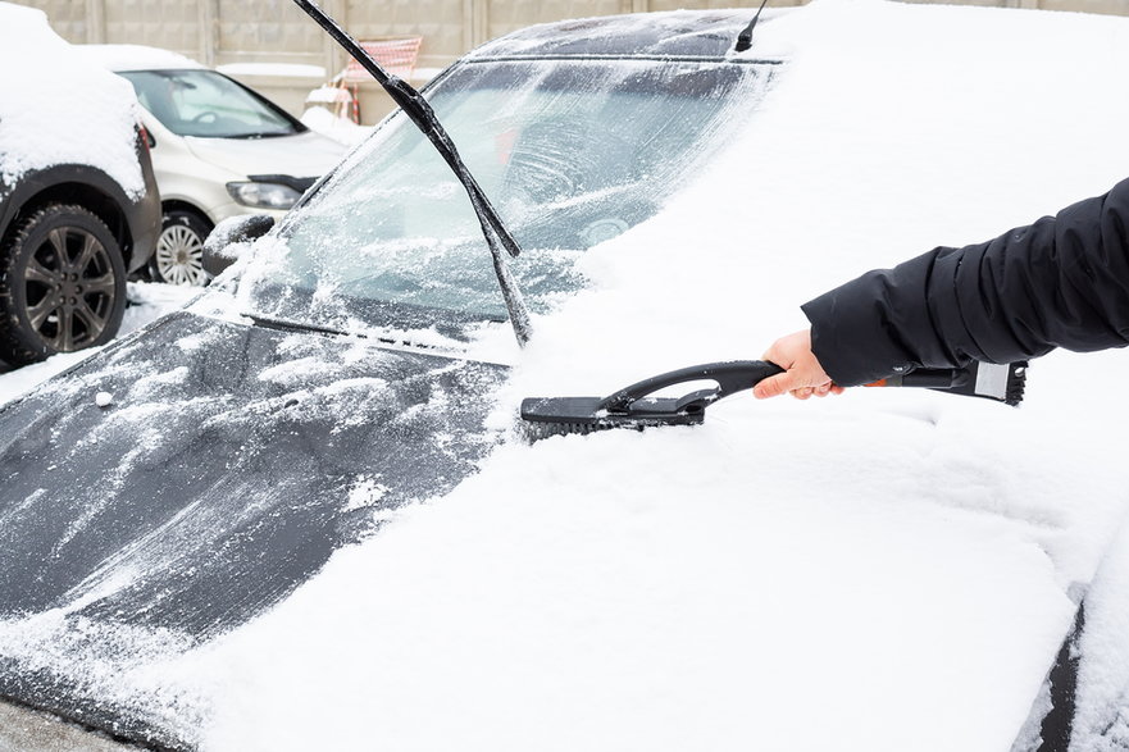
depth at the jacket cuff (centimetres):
190
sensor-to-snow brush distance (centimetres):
200
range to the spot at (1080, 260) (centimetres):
178
